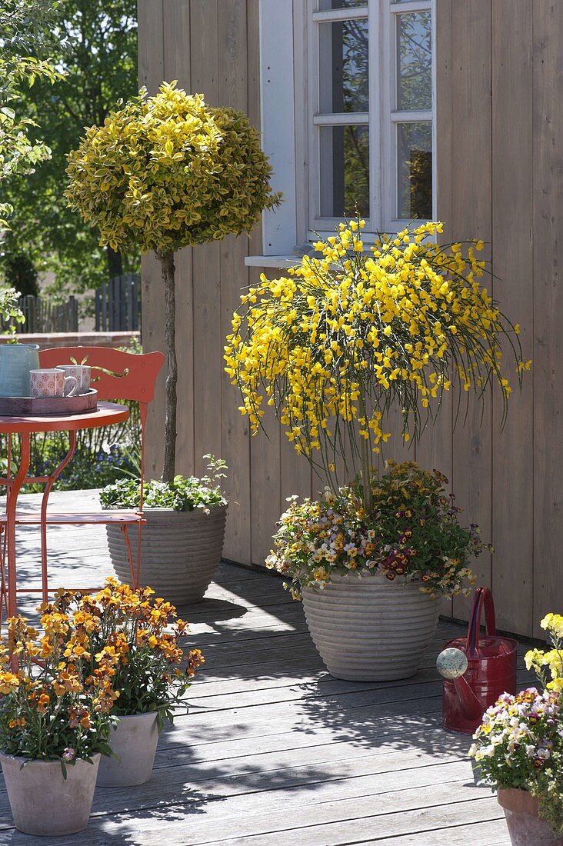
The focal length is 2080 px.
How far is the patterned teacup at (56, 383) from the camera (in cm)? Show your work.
Endpoints: (29, 383), (77, 382)
Physical size ~ 14.0 cm
Size in the image = sqrt((77 - 29)**2 + (383 - 382)**2) = 48 px
Distance = focal length * physical size / size in the image = 2080 * 14.0 / 48 = 606.7 cm
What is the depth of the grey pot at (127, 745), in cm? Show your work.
Endpoints: (136, 714), (122, 787)
Physical size ~ 18.8 cm
Size in the image = sqrt((136 - 122)**2 + (787 - 714)**2) = 74 px
Distance = focal length * physical size / size in the image = 2080 * 18.8 / 74 = 528.4 cm
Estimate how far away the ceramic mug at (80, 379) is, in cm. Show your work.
Endpoints: (56, 368), (90, 368)
Physical size ~ 10.6 cm
Size in the image = 90 - 56 = 34 px
Distance = focal length * physical size / size in the image = 2080 * 10.6 / 34 = 648.5 cm
